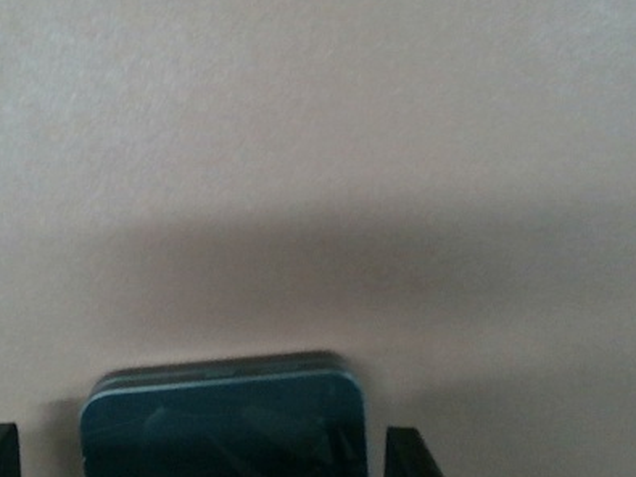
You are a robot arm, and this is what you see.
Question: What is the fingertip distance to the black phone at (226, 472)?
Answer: 11 millimetres.

